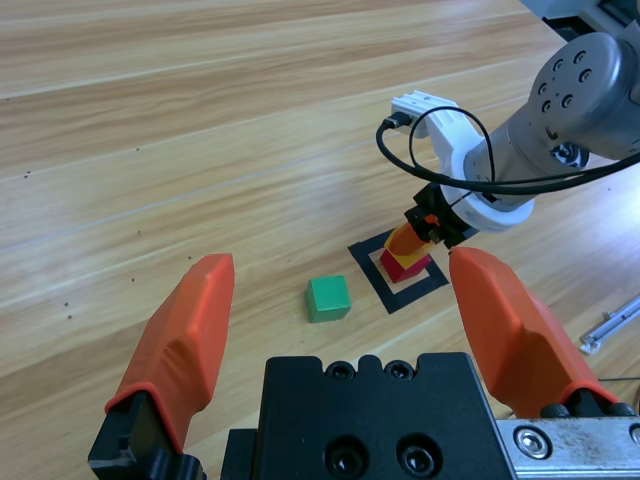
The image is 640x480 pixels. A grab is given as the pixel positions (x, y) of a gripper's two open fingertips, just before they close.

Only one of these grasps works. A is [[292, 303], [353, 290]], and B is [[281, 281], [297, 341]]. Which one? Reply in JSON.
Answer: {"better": "A", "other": "misses"}

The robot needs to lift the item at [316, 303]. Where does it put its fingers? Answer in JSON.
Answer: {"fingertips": [[314, 275], [331, 333]]}

